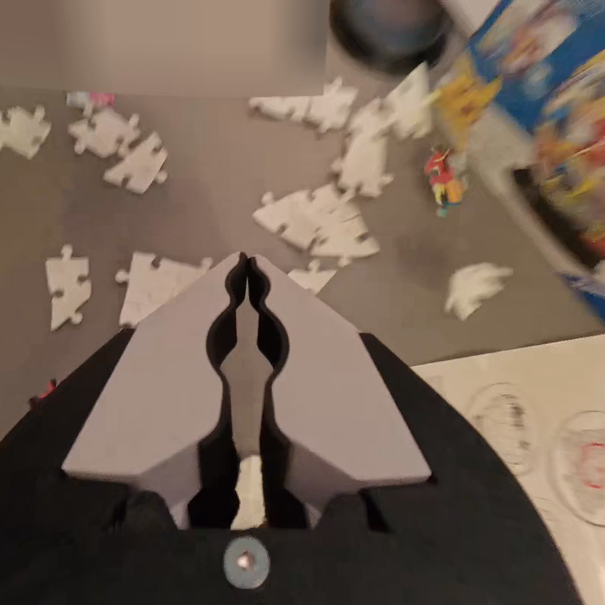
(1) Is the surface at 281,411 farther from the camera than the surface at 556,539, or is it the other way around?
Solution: I think the surface at 556,539.
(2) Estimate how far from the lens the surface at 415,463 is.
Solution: It's roughly 70 mm from the lens.
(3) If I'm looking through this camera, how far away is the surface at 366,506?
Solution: Somewhere near 63 mm.
